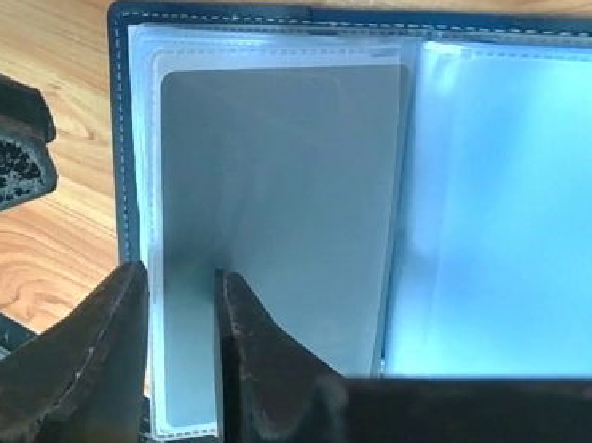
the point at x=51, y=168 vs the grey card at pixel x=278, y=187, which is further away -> The grey card at pixel x=278, y=187
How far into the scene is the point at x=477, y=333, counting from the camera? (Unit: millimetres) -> Roughly 161 millimetres
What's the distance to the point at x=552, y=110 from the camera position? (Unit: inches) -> Roughly 5.6 inches
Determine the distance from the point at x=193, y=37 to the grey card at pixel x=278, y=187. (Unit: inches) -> Roughly 1.9 inches
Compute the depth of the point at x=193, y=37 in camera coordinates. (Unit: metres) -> Roughly 0.169 metres
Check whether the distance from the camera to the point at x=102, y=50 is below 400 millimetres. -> Yes
